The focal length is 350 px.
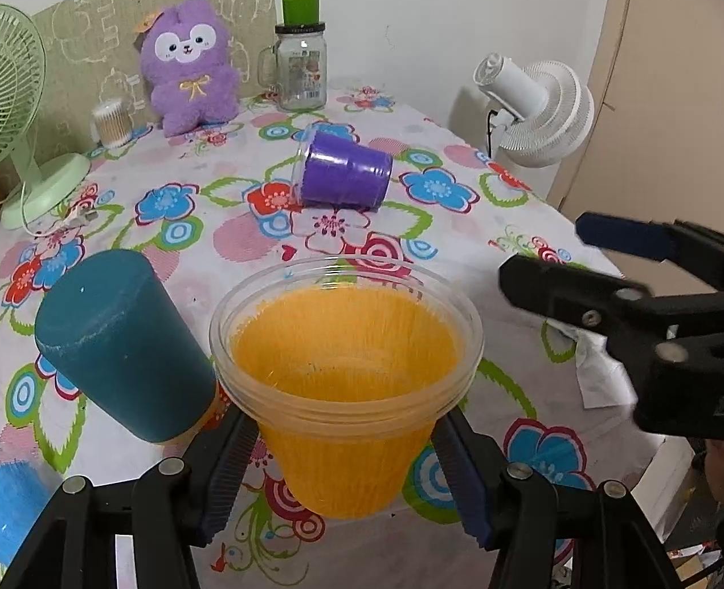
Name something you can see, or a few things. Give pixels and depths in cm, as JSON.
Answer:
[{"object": "worktop", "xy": [247, 247], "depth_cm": 27.5}]

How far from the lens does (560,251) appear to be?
300 mm

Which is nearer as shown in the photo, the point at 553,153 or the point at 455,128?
the point at 553,153

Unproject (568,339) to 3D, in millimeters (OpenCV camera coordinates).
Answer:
(160, 33, 236)

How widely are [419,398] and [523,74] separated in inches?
30.00

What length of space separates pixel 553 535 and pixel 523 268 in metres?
0.079

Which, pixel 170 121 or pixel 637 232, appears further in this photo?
pixel 170 121

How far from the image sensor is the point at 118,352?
0.354ft

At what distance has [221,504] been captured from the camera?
0.234ft

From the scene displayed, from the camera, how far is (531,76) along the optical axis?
62.3cm

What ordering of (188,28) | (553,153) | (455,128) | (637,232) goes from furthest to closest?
(455,128) > (553,153) > (188,28) > (637,232)

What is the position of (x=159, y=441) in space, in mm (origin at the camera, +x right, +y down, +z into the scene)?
(-112, 81, 159)

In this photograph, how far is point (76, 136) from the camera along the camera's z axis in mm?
390

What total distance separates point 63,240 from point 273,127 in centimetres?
30.8

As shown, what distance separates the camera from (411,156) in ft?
1.276

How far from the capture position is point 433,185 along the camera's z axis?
1.151 ft

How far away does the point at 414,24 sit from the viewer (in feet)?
1.842

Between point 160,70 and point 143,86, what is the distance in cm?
9.1
